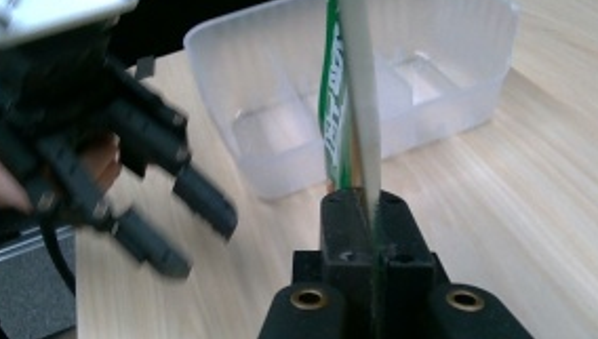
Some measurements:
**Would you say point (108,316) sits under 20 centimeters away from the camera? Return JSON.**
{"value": false}

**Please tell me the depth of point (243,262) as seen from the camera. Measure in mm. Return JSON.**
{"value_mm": 321}

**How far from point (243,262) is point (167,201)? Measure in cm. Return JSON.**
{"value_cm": 9.8}

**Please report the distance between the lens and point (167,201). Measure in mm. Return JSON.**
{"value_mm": 379}

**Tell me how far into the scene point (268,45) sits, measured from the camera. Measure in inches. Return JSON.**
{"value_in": 16.3}

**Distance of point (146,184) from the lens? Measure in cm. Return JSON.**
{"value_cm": 39.8}

